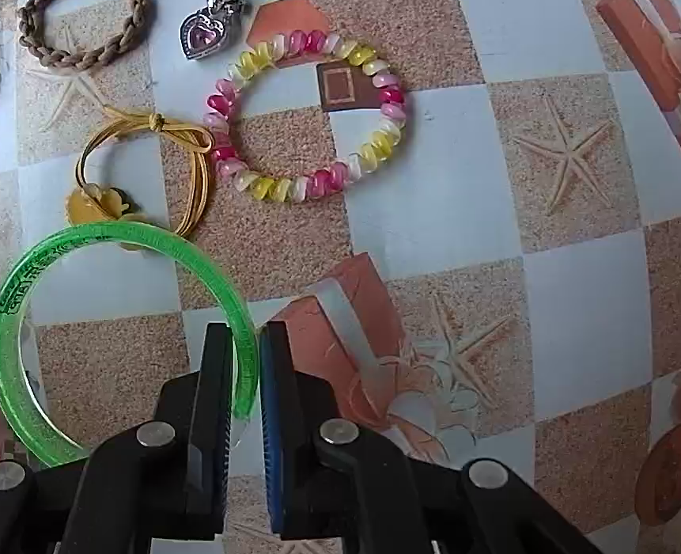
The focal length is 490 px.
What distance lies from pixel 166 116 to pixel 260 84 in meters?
0.038

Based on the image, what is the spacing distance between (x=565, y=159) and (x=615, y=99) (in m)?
0.041

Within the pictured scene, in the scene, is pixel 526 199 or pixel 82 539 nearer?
pixel 82 539

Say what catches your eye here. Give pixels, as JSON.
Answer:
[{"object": "beaded bracelet", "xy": [310, 107]}, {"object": "yellow tie", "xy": [143, 167]}, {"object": "green bangle", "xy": [20, 301]}]

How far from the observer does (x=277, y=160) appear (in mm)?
170

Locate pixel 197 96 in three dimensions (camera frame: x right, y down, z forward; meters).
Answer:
(-0.052, -0.067, 0.166)

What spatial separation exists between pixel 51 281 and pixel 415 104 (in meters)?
0.156

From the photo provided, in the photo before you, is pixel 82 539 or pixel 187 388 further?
pixel 187 388

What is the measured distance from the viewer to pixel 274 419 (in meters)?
0.084

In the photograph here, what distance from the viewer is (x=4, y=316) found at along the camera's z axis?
116 millimetres

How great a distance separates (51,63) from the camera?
15.8 cm

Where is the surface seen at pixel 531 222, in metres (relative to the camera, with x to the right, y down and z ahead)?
(0.074, -0.018, 0.176)

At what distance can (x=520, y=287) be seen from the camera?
0.578 ft

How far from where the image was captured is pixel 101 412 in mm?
168

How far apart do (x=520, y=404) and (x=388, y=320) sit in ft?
0.212

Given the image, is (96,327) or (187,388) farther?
(96,327)

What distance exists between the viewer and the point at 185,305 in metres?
0.169

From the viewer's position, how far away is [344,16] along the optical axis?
0.553ft
